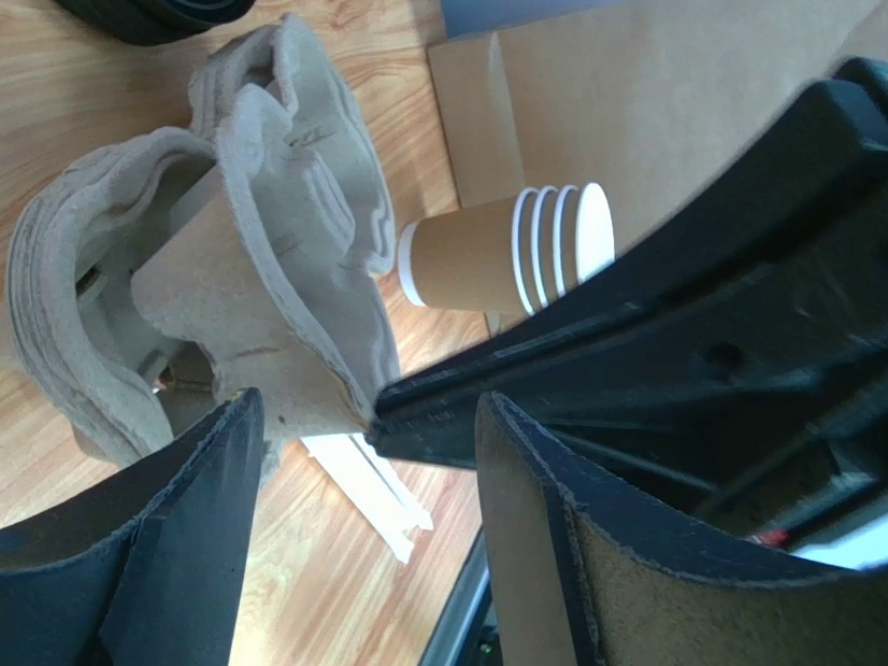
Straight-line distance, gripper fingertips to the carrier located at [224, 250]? ~4.8 cm.
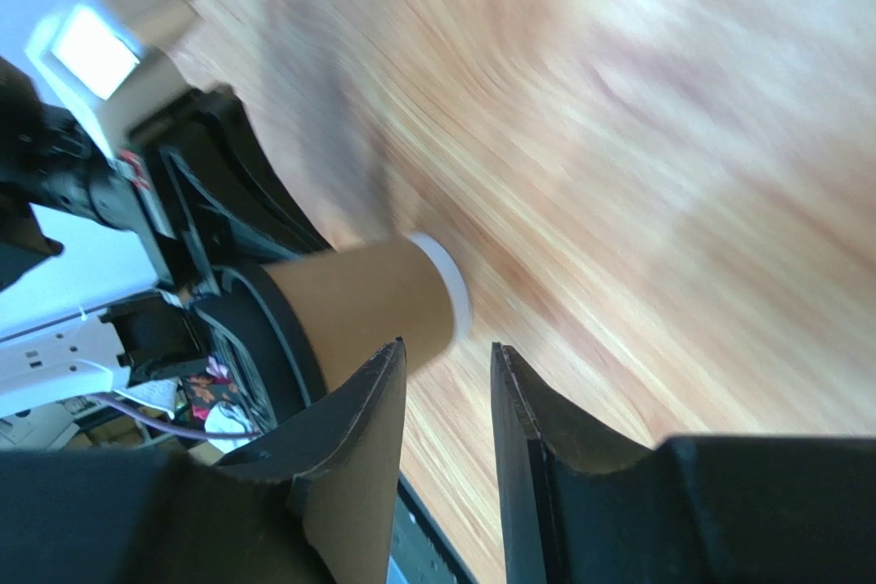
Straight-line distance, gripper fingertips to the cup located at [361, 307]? ~8.4 cm.
